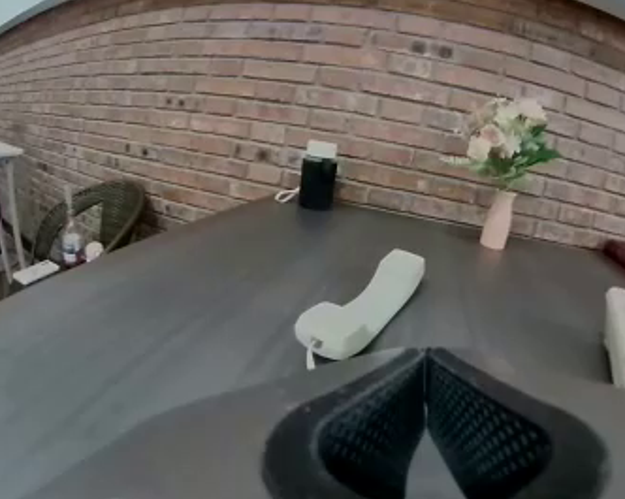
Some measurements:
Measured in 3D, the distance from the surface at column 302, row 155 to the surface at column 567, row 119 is 0.746 m.
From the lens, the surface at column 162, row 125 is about 0.957 m away.
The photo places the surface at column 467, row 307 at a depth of 0.326 m.
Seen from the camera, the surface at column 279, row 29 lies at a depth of 0.704 m.
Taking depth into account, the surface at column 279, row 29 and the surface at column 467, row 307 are 0.858 m apart.
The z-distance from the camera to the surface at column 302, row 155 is 0.792 m.
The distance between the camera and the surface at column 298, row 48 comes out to 0.701 m.
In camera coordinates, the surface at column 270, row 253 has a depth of 0.445 m.
